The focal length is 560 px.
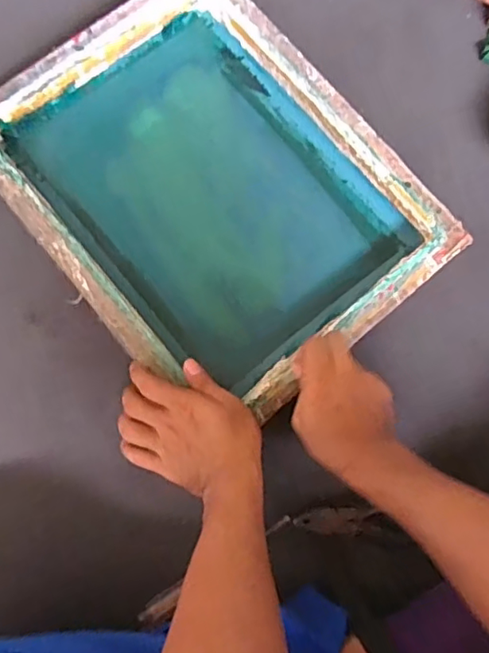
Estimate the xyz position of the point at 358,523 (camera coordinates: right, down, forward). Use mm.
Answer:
(114, 194, 567)

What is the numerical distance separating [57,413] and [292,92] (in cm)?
44.6

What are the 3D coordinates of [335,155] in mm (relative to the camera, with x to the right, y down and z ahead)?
(105, -198, 643)

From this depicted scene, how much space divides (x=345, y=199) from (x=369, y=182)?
33mm

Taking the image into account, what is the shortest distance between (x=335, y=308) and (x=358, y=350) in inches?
2.18

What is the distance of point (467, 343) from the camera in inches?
23.30

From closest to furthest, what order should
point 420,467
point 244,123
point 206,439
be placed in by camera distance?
point 420,467 → point 206,439 → point 244,123

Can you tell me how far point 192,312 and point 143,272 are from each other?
2.74 inches

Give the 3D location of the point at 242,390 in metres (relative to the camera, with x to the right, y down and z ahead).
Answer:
(-0.002, 0.066, 0.593)

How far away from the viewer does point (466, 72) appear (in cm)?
67.8

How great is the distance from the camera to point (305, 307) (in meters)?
0.618

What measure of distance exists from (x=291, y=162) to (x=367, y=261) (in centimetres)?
14.3

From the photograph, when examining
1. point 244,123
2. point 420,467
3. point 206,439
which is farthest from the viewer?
point 244,123

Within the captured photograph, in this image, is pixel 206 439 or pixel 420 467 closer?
pixel 420 467

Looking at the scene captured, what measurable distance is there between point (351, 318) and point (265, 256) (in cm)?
12.0

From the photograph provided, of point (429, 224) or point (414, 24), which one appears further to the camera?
point (414, 24)

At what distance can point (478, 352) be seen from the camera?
58.9cm

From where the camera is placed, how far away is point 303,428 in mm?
524

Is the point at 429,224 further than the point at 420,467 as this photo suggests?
Yes

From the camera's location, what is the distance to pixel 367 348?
0.596 metres

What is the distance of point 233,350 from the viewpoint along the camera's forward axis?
1.983 ft

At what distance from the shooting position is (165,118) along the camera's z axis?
2.115 feet

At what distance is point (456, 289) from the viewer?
602mm
